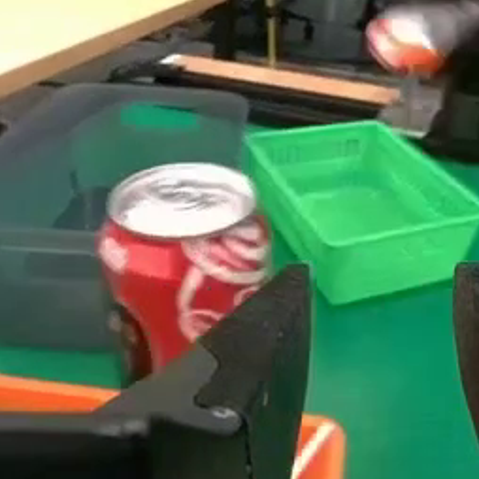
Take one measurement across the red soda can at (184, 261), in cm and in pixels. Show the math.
Real span ≈ 6.1 cm
Edges: (109, 285), (271, 234)
Apparent span = √((271 − 109)² + (285 − 234)²) = 170 px
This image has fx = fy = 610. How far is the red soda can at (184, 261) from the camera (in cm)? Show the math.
Depth = focal length × real span / apparent span = 610 × 6.1 / 170 = 21.9 cm
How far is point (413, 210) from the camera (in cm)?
43.3
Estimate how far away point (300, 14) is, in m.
3.64
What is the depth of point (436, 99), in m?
0.62
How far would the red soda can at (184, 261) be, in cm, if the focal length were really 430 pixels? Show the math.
Depth = focal length × real span / apparent span = 430 × 6.1 / 170 = 15.4 cm
